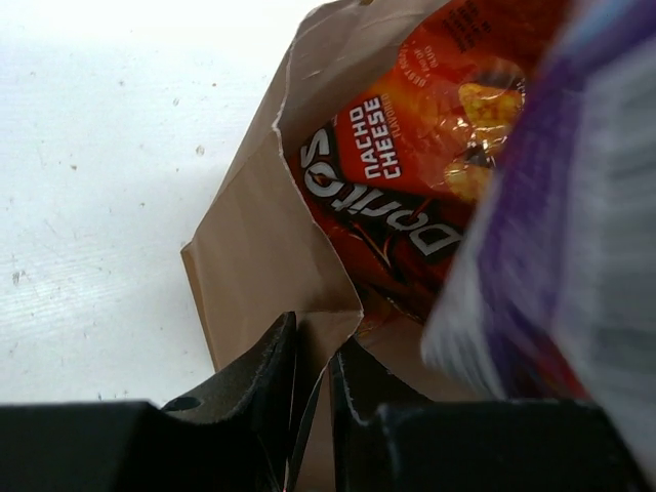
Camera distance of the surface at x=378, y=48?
18.3 cm.
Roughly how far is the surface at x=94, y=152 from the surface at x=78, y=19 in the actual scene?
11.0 cm.
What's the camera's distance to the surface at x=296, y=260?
15.0 cm.
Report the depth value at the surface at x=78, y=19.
32.3 cm.
